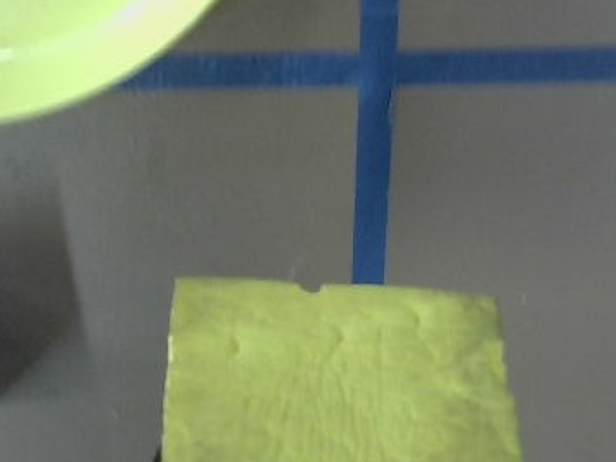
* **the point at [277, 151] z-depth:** 22.8 cm.
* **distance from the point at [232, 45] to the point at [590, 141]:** 10.5 cm.
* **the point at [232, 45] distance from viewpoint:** 21.1 cm.
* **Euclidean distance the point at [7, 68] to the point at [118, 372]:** 11.3 cm.
